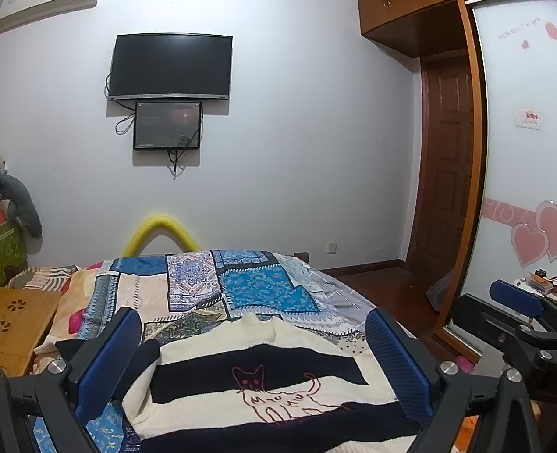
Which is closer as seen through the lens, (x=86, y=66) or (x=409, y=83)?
(x=86, y=66)

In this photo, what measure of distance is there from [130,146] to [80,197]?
0.448 m

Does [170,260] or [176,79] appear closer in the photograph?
[170,260]

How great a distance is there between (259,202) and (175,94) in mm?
879

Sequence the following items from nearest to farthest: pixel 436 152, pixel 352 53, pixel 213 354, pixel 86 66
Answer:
pixel 213 354 < pixel 86 66 < pixel 352 53 < pixel 436 152

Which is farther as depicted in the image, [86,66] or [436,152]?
[436,152]

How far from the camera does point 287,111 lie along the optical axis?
170.4 cm

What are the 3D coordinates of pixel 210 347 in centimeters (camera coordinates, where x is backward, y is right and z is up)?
(-46.1, -12.5, -22.9)

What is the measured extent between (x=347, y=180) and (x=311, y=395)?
1.842 m

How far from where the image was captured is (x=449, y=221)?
1891mm

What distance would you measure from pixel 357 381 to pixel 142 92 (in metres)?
1.634

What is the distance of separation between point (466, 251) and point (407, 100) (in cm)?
156.0

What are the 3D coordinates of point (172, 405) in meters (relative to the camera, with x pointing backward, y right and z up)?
(-0.314, -0.151, -0.267)

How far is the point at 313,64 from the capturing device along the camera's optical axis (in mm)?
1683

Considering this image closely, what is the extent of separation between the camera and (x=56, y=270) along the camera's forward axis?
0.852 metres

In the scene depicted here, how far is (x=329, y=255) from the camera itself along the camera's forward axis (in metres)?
2.149

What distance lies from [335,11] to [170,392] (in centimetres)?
243.8

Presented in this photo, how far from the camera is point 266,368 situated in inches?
16.69

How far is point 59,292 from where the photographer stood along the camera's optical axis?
2.223 ft

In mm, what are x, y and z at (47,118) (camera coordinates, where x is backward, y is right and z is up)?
(-1102, -1403, 692)

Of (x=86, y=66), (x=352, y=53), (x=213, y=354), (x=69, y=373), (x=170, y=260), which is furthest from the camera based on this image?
(x=352, y=53)

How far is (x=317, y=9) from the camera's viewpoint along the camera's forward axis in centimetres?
156.2

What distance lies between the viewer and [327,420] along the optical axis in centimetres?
26.2
